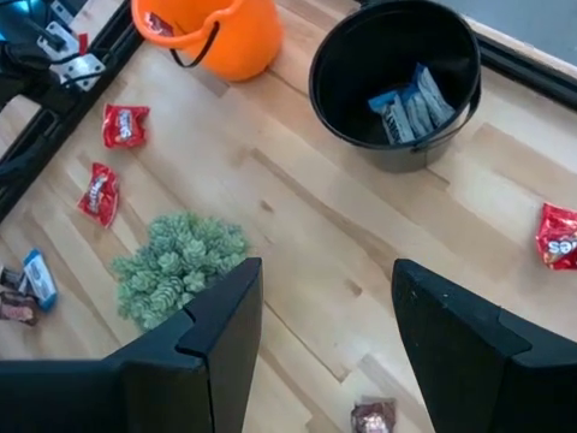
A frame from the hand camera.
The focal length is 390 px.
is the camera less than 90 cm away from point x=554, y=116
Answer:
yes
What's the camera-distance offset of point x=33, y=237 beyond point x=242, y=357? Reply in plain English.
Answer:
Subtracting the depth of point x=242, y=357 from that of point x=33, y=237 gives 54.1 cm.
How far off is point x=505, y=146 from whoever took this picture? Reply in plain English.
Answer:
Measured from the camera, point x=505, y=146 is 39.0 cm away.
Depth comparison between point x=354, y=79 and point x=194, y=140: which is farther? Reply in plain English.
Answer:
Comparing how far point x=354, y=79 and point x=194, y=140 are from the camera, the farther is point x=194, y=140.
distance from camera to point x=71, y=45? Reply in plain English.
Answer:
From the lens, point x=71, y=45 is about 67.7 cm away.
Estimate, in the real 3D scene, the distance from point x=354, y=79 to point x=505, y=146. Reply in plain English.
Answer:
Going straight from point x=354, y=79 to point x=505, y=146 covers 17.1 cm.
